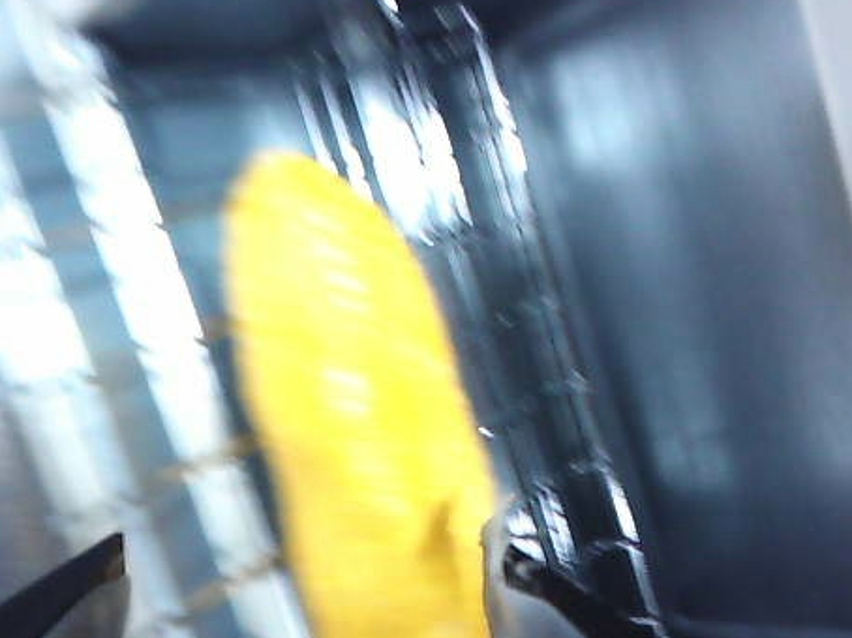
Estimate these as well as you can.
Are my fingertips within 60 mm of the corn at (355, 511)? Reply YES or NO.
YES
